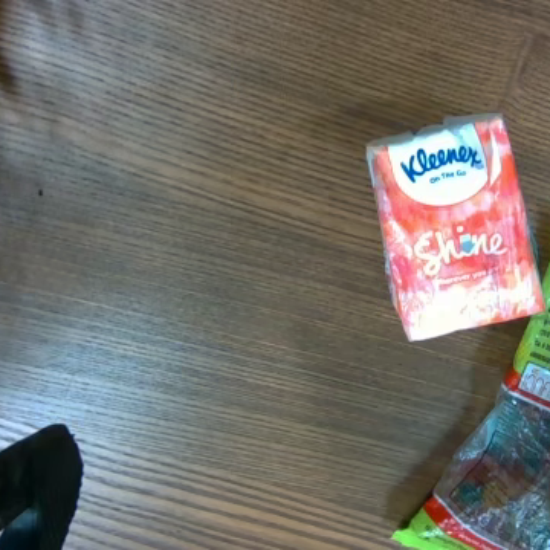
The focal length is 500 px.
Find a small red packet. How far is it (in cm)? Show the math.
Location: (462, 274)
Endpoints: (433, 127), (473, 326)
Size in pixels = √((473 − 433)² + (326 − 127)²) = 203 px
Actual size ≈ 7.4 cm
Depth = focal length × actual size / size in pixels = 500 × 7.4 / 203 = 18.2 cm
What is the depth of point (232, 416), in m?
0.227
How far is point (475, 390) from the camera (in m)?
0.227
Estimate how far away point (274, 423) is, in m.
0.229
